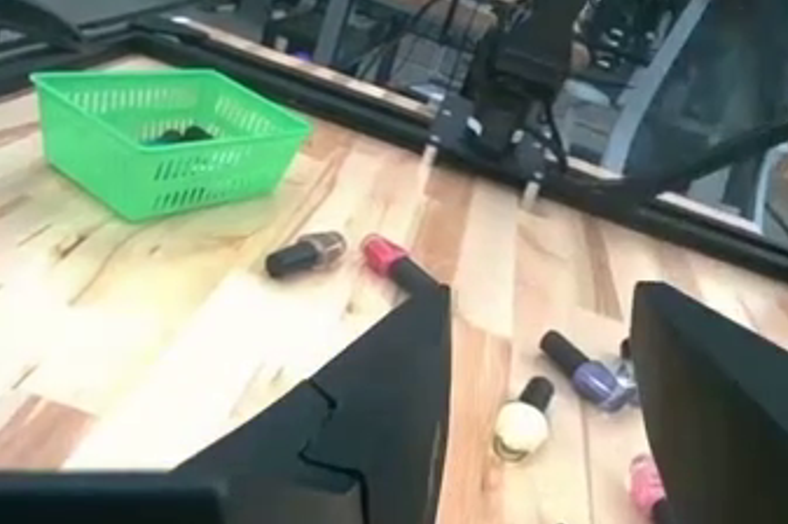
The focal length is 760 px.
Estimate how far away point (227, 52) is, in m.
0.797
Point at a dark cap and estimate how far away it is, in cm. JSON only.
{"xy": [557, 347], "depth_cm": 47.5}
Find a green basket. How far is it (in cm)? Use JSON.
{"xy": [178, 94], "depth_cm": 56.9}
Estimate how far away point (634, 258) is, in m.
0.698
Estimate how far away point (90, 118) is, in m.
0.446
